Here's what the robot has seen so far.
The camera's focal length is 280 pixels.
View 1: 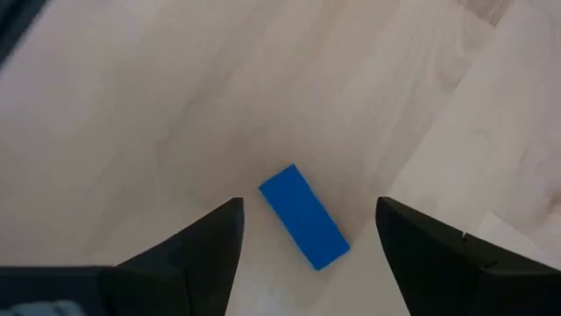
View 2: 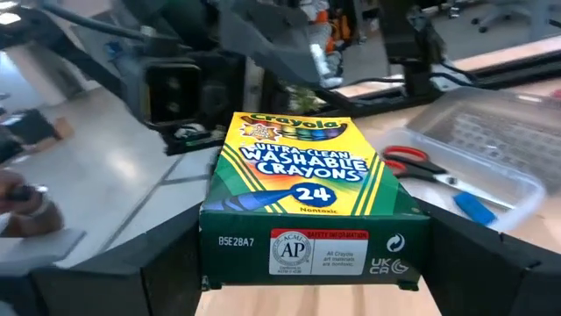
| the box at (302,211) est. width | 0.069 m |
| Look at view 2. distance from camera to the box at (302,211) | 0.085 m |
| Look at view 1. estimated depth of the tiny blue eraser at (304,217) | 0.127 m |
